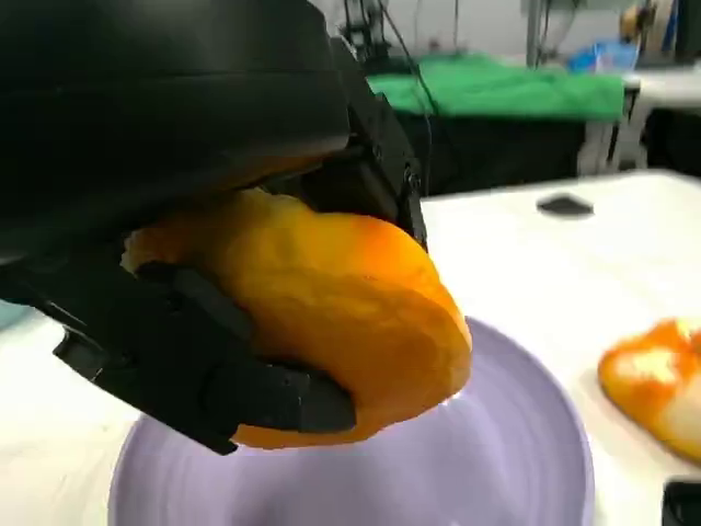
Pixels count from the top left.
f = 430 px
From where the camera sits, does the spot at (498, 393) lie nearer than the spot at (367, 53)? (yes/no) Yes
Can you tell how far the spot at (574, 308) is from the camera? Roughly 31.0cm
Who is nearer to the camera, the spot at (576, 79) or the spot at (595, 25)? The spot at (576, 79)
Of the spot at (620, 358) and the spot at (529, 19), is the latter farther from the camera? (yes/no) Yes
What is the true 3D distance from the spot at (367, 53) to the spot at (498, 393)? Roughly 109.7cm
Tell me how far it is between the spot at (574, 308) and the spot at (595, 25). Roughly 180.4cm
